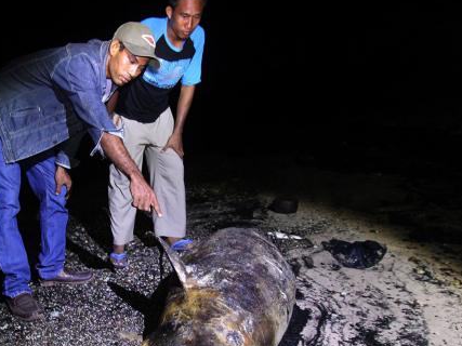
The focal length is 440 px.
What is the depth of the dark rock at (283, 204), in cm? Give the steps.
Endpoints: (268, 206), (297, 209)
Real size: about 35.2 cm
Size in the image = sqrt((297 - 268)^2 + (209 - 206)^2) = 29 px
Depth = focal length * real size / size in the image = 440 * 35.2 / 29 = 534.1 cm
